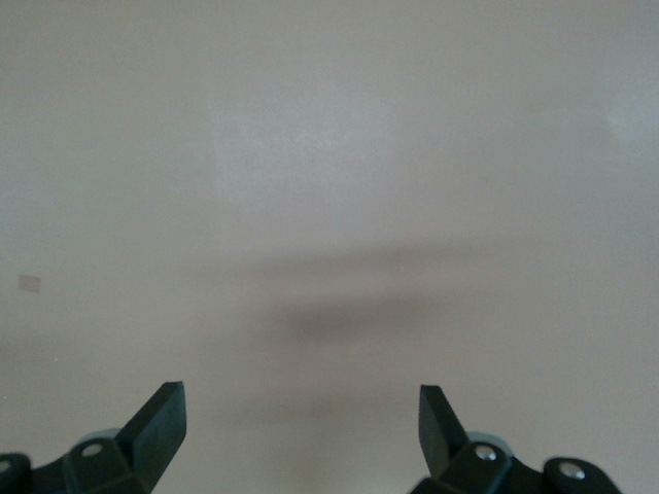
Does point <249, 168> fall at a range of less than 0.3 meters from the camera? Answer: No
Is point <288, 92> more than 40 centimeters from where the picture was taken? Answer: Yes
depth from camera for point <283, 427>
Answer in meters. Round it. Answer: About 0.60 meters
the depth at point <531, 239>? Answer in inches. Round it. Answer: About 22 inches
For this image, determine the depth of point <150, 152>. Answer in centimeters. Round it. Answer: About 54 centimeters
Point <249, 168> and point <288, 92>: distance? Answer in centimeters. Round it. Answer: About 11 centimeters
